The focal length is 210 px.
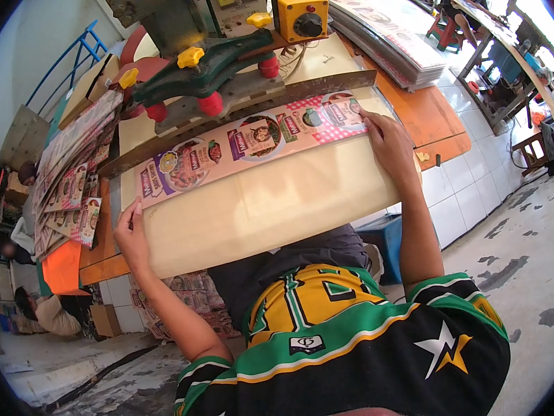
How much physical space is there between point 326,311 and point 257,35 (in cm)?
45.7

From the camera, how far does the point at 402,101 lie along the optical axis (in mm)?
414

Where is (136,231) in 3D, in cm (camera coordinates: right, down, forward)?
(-28.7, 5.0, 36.6)

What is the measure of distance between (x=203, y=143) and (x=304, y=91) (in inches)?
9.62

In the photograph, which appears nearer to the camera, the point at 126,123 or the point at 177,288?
the point at 126,123

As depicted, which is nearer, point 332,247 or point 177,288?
point 332,247

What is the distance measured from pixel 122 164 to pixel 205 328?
0.426 meters

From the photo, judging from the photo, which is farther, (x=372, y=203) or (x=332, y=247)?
(x=332, y=247)

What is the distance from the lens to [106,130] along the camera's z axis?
40.1 cm

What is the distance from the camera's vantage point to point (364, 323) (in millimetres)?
232

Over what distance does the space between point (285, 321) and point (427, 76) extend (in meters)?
0.622

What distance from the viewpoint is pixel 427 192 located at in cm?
116.7

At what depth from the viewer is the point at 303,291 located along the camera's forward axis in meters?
0.367

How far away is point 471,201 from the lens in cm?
110.9

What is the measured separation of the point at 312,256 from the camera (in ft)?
1.592

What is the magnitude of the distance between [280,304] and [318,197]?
209mm

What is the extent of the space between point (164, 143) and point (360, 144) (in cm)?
41.6

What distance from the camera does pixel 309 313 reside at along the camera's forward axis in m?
0.326

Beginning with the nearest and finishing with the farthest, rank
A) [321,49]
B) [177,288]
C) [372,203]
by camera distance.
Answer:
[372,203]
[321,49]
[177,288]

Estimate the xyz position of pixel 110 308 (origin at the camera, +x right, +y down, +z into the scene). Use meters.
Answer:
(-1.379, 0.841, 1.213)

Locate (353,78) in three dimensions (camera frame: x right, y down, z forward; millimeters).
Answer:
(173, -294, 398)

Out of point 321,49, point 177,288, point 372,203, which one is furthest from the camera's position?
point 177,288

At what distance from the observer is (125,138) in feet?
1.513
